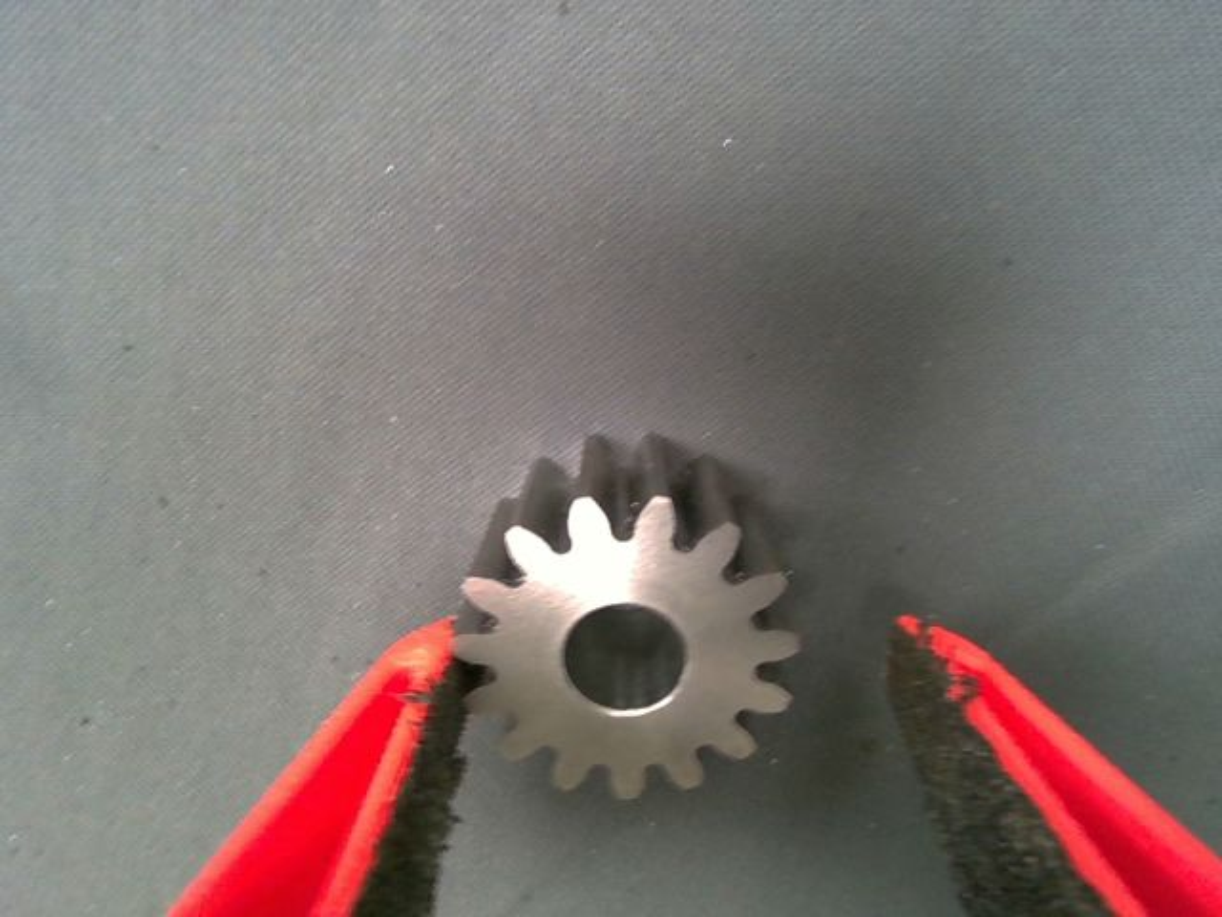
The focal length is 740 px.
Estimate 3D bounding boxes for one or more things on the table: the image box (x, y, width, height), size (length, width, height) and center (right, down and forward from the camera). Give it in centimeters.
- metal gear: [456, 437, 342, 362]; [3.9, 3.7, 2.5]; [0.2, 1.9, 9.8] cm

